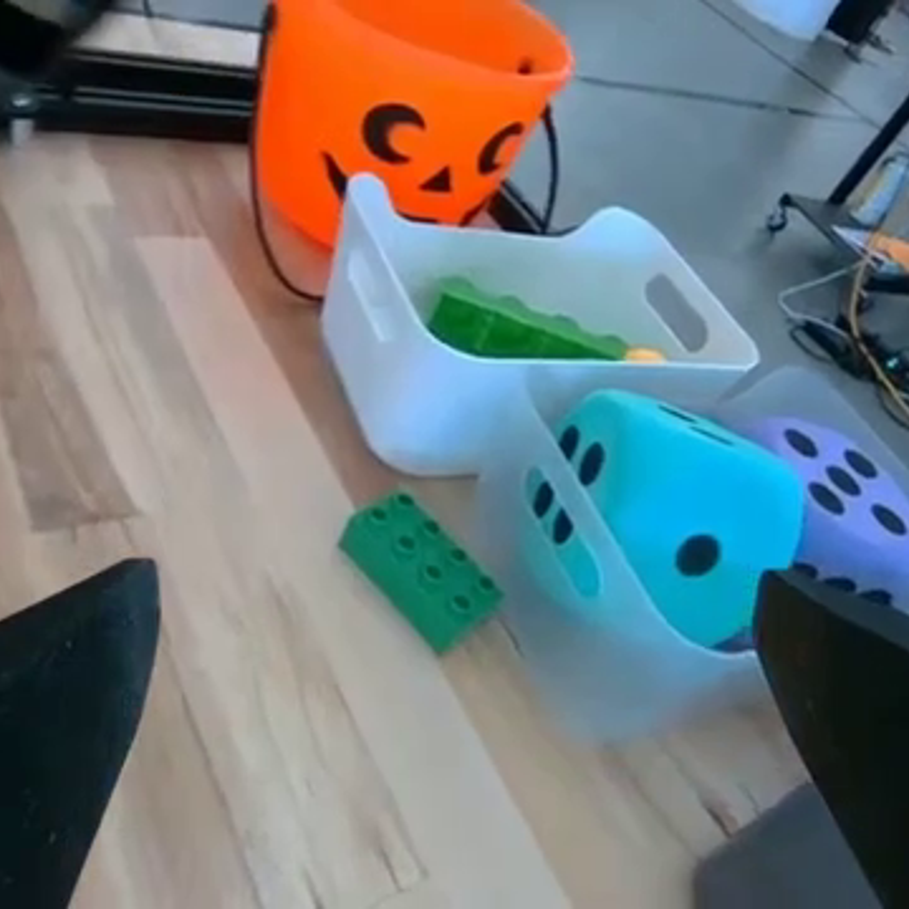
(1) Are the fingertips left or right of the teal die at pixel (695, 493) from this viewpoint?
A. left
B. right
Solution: A
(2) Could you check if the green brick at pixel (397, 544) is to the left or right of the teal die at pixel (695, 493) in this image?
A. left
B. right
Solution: A
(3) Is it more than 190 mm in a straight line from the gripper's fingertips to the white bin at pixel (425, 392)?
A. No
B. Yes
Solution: B
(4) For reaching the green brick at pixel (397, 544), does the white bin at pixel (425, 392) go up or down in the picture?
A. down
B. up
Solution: A
